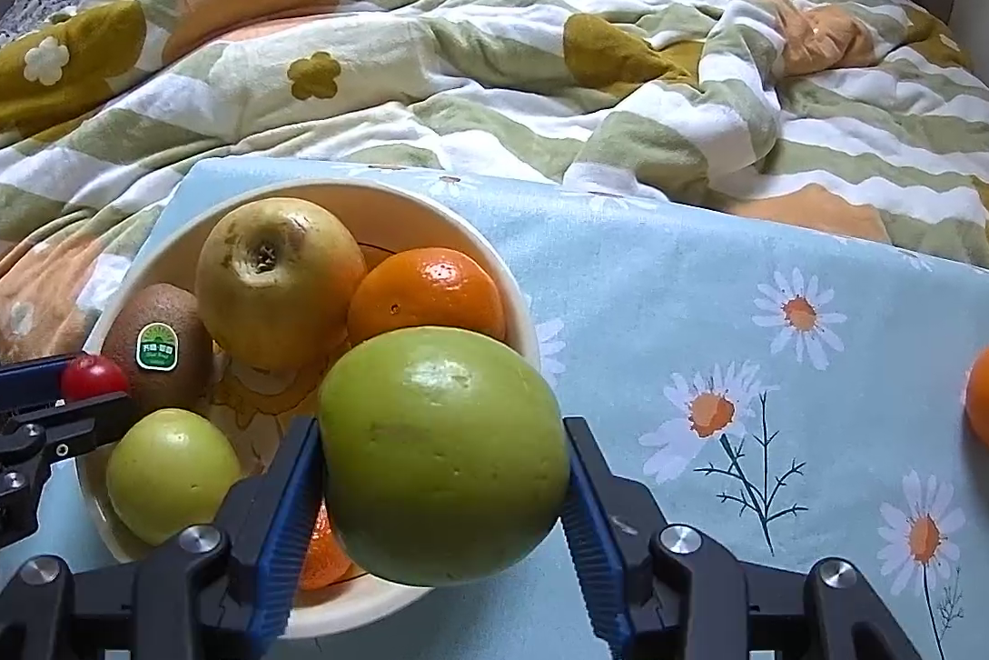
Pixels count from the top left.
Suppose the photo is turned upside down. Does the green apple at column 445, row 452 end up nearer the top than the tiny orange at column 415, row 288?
Yes.
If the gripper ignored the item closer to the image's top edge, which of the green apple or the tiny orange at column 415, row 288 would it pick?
The green apple.
